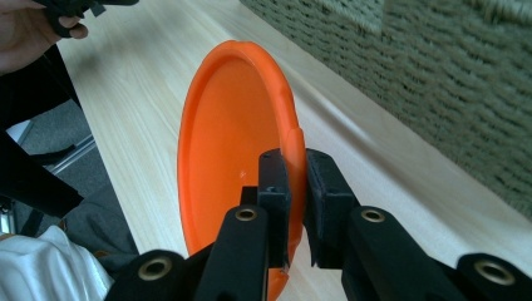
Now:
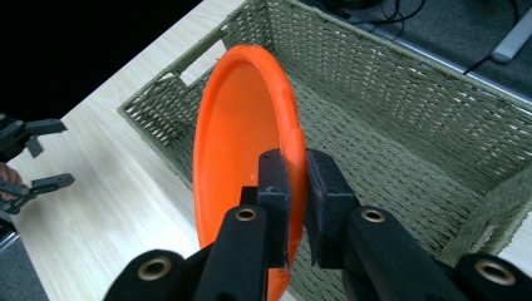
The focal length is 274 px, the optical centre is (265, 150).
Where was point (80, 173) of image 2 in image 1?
[143, 30]
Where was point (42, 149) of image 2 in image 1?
[104, 9]
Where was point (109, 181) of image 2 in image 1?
[173, 34]
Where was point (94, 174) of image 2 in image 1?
[157, 29]
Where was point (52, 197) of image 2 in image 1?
[109, 50]
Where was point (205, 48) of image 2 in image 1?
out of view
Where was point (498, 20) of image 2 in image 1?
out of view
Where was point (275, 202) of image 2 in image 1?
on the gripper
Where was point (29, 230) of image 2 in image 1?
[83, 78]
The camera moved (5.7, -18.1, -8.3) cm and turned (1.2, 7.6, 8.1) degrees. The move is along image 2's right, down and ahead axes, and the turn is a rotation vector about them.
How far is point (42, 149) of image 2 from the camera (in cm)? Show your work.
Match in image 1: (104, 9)
Lens distortion: small
With the camera's turn undone = (104, 9) rotated by (-1.2, -7.6, -8.1) degrees = (32, 31)
Parallax in y = 31 − 149 = -118 px
Pixels from centre = 31 − 150 = -119 px
Depth = (focal length × move down − pixels from centre × move ahead) / parallax = (274 × (-18.1) − (-119) × (-8.3)) / (-118) = (-4959.4 − 987.7) / (-118) = -5947.1 / (-118) = 50.4 cm
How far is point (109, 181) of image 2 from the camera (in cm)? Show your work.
Match in image 1: (173, 34)
Lens distortion: small
With the camera's turn undone = (173, 34) rotated by (-1.2, -7.6, -8.1) degrees = (115, 51)
Parallax in y = 51 − 181 = -130 px
Pixels from centre = 51 − 150 = -99 px
Depth = (focal length × move down − pixels from centre × move ahead) / parallax = (274 × (-18.1) − (-99) × (-8.3)) / (-130) = (-4959.4 − 821.7) / (-130) = -5781.1 / (-130) = 44.5 cm
